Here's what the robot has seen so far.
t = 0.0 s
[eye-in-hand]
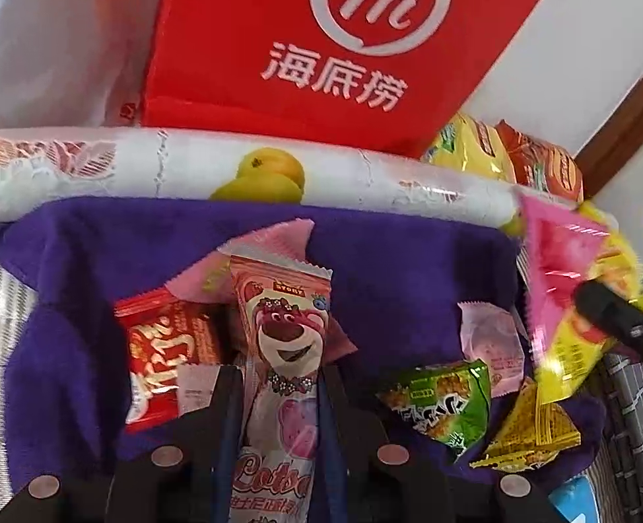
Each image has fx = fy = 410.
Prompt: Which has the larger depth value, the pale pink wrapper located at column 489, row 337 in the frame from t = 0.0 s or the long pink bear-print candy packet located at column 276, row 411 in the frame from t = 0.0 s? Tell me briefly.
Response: Probably the pale pink wrapper.

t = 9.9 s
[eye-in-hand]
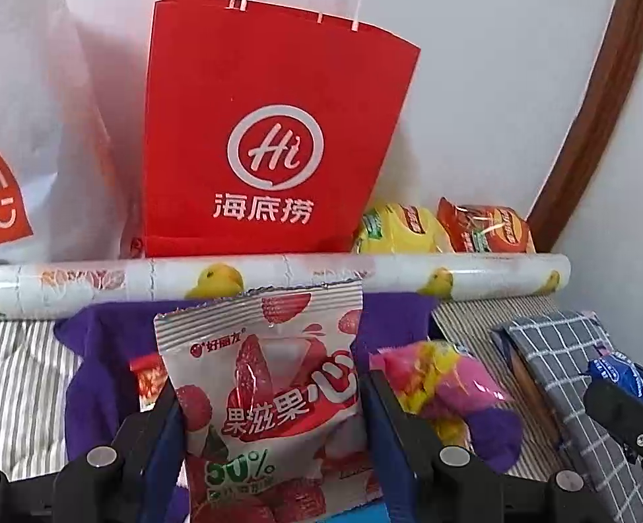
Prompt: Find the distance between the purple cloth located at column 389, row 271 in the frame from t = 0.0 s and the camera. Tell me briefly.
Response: Around 27.8 centimetres.

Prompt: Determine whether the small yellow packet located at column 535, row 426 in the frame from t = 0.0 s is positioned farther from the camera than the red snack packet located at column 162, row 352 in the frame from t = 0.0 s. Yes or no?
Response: Yes.

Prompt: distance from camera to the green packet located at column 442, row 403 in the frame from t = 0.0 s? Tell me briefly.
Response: About 19.4 centimetres.

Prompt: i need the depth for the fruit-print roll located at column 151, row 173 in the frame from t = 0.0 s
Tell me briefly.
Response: Estimated at 18.5 centimetres.

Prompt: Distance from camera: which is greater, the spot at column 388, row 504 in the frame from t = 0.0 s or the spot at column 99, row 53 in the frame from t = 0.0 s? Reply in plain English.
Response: The spot at column 99, row 53 in the frame from t = 0.0 s, by depth.

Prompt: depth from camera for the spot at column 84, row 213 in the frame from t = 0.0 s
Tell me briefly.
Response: Roughly 16.9 centimetres.

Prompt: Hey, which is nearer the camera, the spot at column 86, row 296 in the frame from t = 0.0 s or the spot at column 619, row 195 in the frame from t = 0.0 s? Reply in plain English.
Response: The spot at column 86, row 296 in the frame from t = 0.0 s, I think.

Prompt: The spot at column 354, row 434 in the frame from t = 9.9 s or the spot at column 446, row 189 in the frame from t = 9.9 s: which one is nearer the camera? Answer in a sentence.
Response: It looks like the spot at column 354, row 434 in the frame from t = 9.9 s is nearer.

